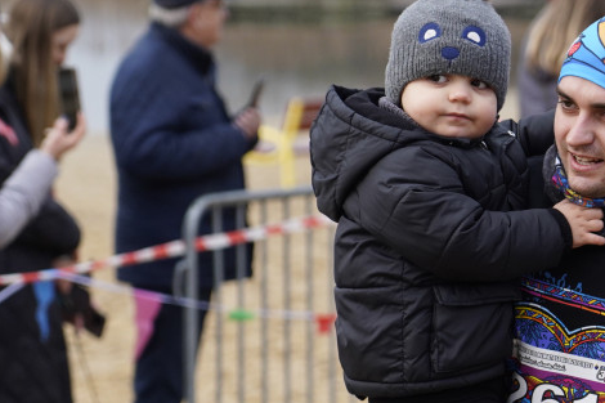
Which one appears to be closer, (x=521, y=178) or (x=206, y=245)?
(x=521, y=178)

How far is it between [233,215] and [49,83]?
6.99ft

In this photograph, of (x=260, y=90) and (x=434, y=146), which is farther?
(x=260, y=90)

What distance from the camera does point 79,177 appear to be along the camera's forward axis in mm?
28854

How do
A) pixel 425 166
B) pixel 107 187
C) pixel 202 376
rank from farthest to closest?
pixel 107 187
pixel 202 376
pixel 425 166

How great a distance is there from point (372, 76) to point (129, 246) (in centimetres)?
3924

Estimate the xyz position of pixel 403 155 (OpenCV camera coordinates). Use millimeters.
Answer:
(174, -80, 4106)

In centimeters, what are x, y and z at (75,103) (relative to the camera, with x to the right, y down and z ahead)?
(-82, -35, 870)

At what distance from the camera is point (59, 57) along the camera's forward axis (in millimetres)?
9449

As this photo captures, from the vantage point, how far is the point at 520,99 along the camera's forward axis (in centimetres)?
1178

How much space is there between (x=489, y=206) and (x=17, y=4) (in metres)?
5.24

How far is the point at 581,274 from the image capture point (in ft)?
13.5

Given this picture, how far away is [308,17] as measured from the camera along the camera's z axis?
7114 cm

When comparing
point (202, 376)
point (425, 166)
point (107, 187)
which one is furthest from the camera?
point (107, 187)

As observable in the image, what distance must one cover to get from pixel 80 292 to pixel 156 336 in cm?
42

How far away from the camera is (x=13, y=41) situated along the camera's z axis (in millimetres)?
9242

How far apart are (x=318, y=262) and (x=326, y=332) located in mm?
5680

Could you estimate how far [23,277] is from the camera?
28.8ft

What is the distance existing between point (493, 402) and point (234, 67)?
5173 cm

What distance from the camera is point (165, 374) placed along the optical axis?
384 inches

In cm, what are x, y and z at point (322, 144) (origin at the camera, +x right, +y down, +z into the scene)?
(4, -10, 432)

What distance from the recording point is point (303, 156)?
27.1 metres

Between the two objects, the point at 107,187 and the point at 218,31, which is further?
the point at 107,187
